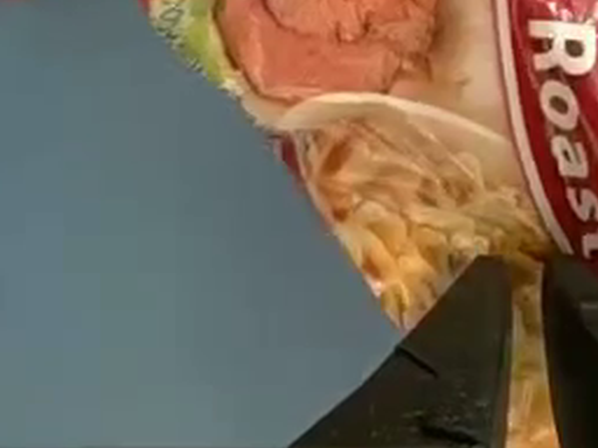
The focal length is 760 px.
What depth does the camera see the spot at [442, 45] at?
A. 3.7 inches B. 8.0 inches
A.
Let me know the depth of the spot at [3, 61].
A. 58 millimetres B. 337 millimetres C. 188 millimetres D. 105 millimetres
C.
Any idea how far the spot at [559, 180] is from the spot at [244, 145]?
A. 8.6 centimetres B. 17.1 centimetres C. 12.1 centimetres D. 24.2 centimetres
A.
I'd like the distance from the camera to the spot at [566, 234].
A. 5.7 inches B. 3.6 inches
B.
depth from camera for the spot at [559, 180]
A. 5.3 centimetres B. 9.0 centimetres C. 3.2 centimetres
B.
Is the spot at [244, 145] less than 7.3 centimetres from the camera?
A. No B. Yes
A.
